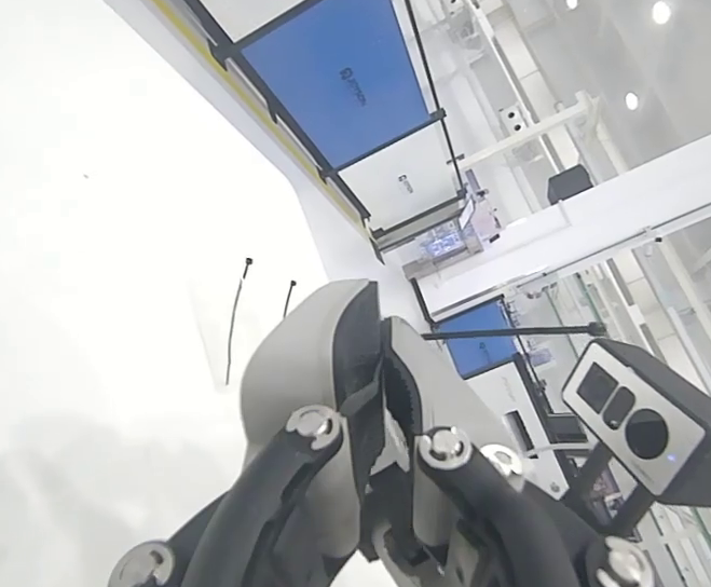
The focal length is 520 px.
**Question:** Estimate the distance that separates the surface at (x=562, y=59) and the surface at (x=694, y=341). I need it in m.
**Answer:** Roughly 3.08 m.

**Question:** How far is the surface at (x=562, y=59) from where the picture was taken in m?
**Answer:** Maybe 5.04 m.

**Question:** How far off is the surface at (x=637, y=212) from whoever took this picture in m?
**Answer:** Estimated at 2.79 m.

